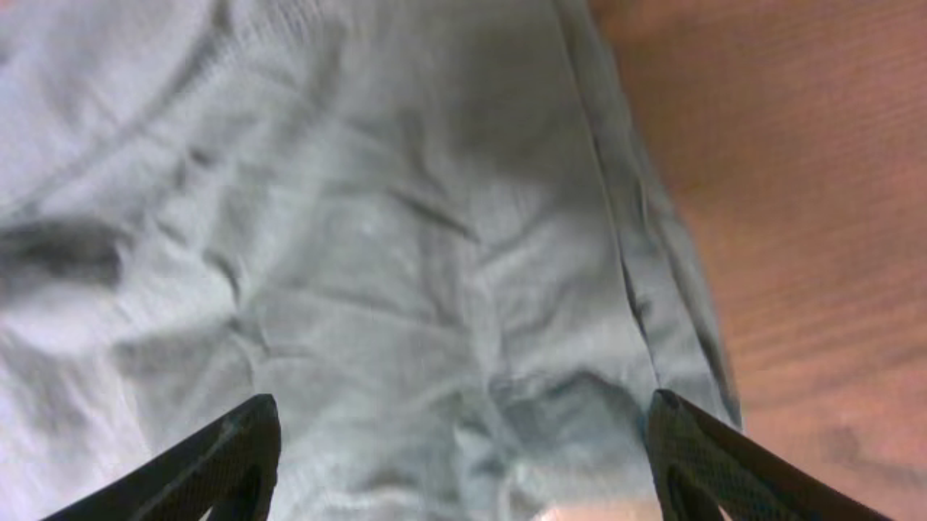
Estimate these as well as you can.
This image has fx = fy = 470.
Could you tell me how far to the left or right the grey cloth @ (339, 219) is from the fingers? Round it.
It's 2 inches to the left.
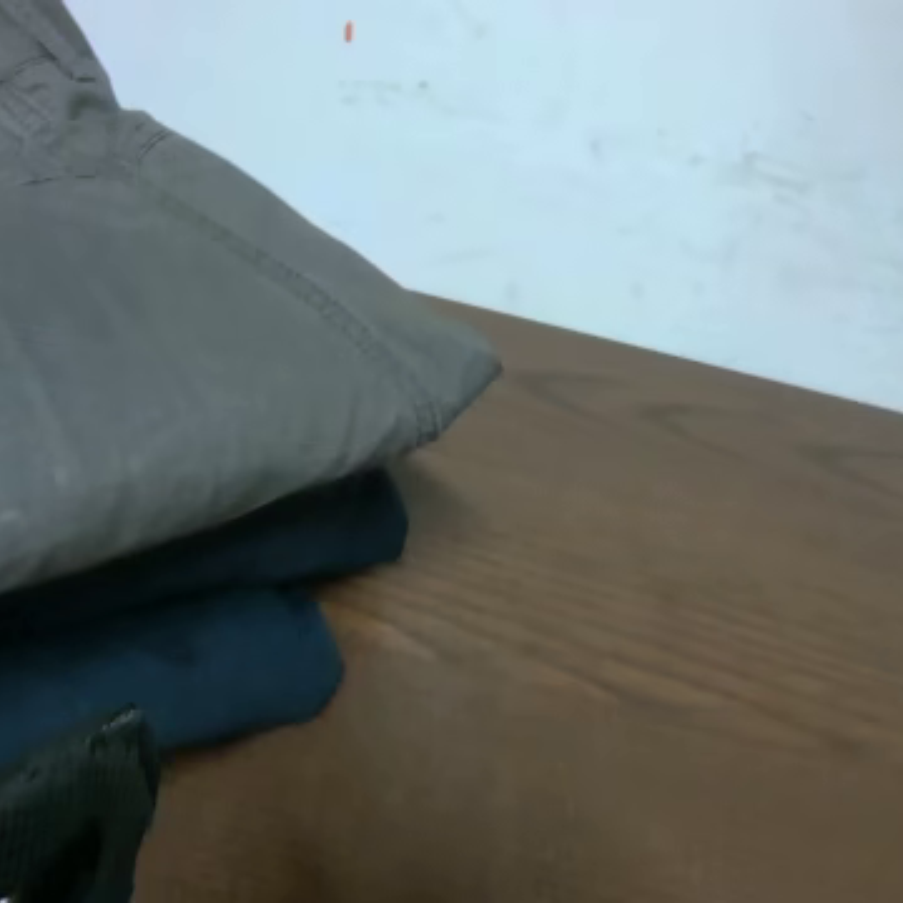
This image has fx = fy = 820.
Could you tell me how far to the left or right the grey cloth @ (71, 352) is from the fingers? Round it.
It's 4 inches to the left.
